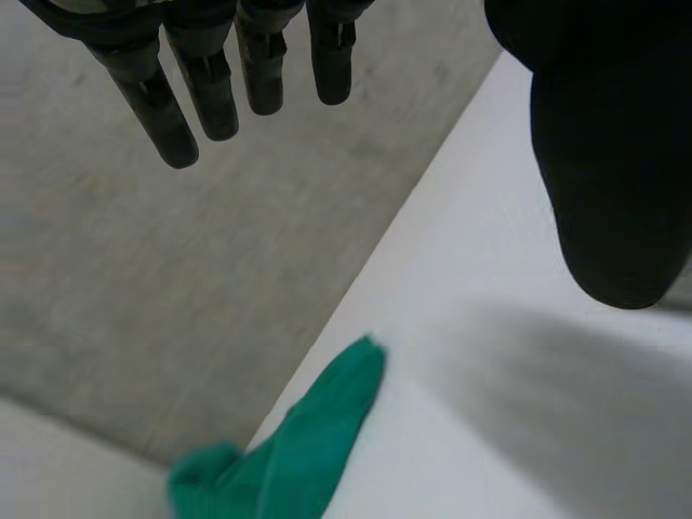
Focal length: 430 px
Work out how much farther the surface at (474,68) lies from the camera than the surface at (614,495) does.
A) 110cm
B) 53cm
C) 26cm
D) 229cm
B) 53cm
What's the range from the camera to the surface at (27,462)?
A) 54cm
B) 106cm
A) 54cm
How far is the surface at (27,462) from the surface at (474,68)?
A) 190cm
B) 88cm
B) 88cm
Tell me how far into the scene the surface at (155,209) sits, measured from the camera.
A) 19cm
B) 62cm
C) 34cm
B) 62cm
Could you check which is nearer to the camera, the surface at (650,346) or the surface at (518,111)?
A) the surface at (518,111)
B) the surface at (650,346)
B) the surface at (650,346)
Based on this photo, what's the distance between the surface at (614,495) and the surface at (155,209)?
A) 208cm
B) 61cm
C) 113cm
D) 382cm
B) 61cm
